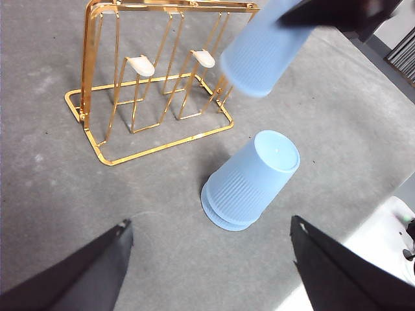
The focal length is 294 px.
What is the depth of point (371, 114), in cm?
71.0
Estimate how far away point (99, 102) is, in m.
0.421
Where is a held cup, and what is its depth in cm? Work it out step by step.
Position in the image: (262, 55)
Edge pixels: (246, 26), (290, 61)
Span in pixels = sqrt((290 - 246)^2 + (61 - 26)^2) = 56 px
Physical span: about 5.6 cm
Depth = focal length * physical span / span in pixels = 294 * 5.6 / 56 = 29.4 cm
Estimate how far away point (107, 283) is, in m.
0.099
